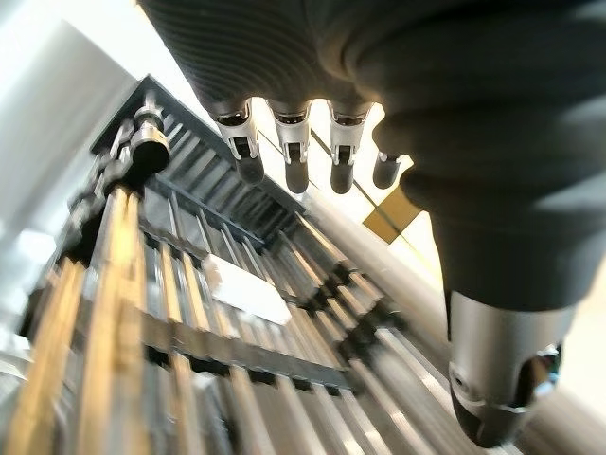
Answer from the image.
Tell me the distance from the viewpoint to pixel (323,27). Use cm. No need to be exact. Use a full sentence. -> Looking through the camera, pixel (323,27) is about 5 centimetres away.
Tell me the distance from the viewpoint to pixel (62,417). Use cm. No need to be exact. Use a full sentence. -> Looking through the camera, pixel (62,417) is about 7 centimetres away.
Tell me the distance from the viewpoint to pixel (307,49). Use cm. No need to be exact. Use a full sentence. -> Looking through the camera, pixel (307,49) is about 6 centimetres away.
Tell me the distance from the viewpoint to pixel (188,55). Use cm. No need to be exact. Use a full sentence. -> Looking through the camera, pixel (188,55) is about 7 centimetres away.
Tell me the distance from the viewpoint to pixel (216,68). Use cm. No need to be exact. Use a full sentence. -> Looking through the camera, pixel (216,68) is about 7 centimetres away.
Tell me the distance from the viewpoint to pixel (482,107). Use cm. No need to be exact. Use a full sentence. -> Looking through the camera, pixel (482,107) is about 4 centimetres away.
